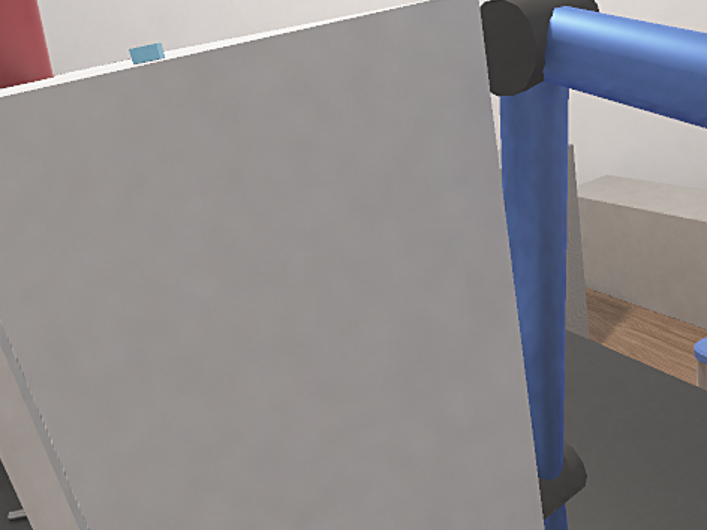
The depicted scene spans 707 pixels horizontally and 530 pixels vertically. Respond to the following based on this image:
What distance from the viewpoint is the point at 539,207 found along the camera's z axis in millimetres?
529

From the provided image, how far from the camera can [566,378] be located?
3.705 ft

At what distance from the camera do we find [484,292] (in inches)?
19.11

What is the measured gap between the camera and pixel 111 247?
0.323 m

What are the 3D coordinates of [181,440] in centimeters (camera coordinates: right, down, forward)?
(-8.8, 9.1, 36.0)

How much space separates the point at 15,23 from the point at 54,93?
33.2cm

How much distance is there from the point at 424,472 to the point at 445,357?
0.266 ft

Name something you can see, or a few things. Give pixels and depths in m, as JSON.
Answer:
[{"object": "cup", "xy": [0, 21], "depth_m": 0.565}]

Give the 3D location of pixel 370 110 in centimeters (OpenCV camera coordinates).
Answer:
(1.0, -8.8, 40.1)

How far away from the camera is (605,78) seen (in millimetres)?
433

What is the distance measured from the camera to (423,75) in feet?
1.380

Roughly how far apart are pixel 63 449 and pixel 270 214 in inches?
5.97

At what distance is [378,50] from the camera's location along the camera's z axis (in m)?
0.398

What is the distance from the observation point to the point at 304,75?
371 mm
